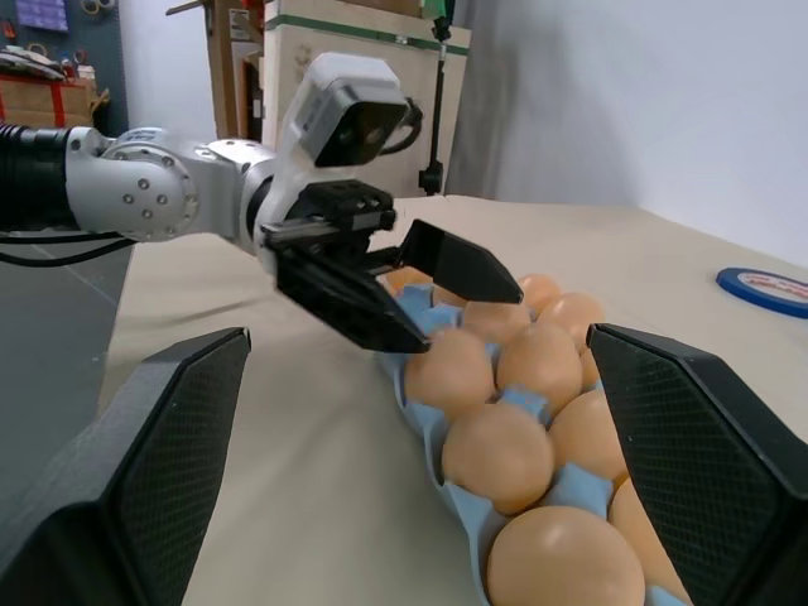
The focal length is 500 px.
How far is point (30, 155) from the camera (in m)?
0.25
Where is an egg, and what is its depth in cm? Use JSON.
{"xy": [557, 556], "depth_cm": 14.1}
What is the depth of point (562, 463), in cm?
19.2
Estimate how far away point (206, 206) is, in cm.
27.9
